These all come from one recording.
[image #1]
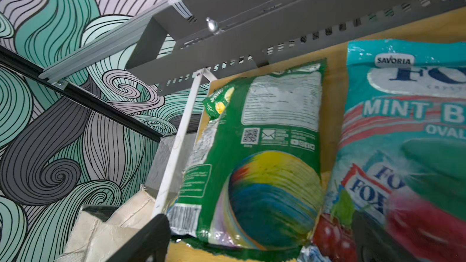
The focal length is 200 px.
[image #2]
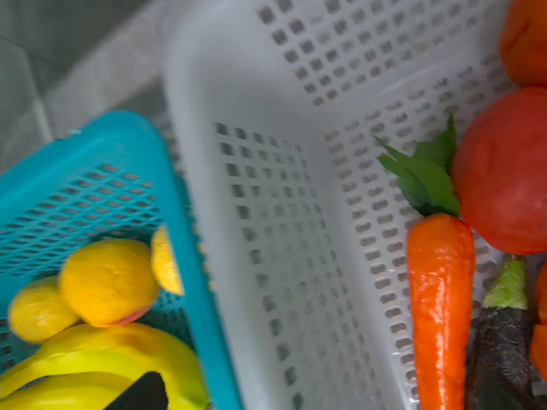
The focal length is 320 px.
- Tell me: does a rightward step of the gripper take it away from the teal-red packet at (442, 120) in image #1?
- no
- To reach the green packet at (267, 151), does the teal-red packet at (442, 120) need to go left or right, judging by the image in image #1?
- left
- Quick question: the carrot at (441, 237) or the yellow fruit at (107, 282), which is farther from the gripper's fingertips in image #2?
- the yellow fruit
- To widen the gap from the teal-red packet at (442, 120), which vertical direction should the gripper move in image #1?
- down
